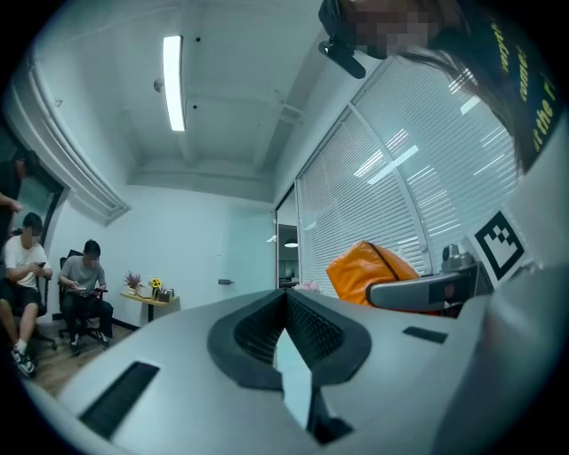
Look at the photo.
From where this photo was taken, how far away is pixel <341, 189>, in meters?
~0.968 meters
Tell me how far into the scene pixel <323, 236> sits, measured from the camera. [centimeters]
~112.1 centimeters
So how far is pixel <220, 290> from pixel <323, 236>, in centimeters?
~170.6 centimeters
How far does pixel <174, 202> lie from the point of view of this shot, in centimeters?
~198.1 centimeters
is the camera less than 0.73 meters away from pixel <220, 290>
nope
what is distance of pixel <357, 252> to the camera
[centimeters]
~14.9 centimeters
